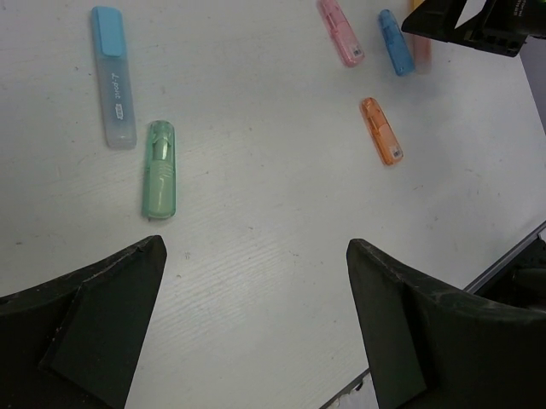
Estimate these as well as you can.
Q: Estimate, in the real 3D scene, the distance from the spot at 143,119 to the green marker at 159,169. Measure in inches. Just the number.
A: 1.9
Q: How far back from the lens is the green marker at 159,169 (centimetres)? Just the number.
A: 28.4
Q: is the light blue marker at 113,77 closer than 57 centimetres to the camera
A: Yes
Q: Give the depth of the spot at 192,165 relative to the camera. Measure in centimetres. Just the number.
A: 30.8
